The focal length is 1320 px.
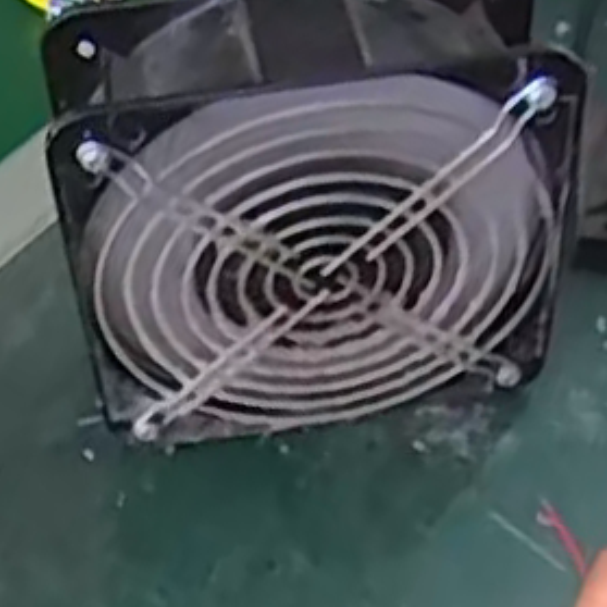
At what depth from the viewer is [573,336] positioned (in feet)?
1.56

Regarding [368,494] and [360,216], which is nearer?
[360,216]

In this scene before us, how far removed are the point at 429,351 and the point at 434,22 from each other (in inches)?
4.22

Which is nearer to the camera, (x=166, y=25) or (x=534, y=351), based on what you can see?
(x=166, y=25)

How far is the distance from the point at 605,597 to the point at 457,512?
150 mm

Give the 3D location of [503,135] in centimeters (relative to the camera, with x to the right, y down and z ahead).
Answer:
(5.6, -4.7, 36.9)

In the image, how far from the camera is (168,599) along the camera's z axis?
1.367 feet

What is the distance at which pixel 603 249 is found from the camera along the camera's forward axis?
0.49 m

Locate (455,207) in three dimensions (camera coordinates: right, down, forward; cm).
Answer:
(4.4, -2.8, 38.3)

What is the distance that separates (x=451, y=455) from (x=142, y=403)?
0.10 m

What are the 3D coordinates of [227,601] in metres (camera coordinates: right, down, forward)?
(-0.024, 0.091, 0.416)

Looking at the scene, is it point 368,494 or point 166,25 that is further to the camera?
point 368,494

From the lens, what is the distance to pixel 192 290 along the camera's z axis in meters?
0.39

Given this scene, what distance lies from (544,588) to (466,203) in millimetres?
123

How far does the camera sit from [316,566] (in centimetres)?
41.9

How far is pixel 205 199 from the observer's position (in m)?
0.36

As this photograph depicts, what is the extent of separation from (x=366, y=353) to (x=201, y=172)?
99 millimetres

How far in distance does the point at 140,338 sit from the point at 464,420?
12.0cm

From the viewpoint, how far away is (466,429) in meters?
0.46

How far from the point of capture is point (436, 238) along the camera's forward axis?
39.2 cm

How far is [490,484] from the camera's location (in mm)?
439
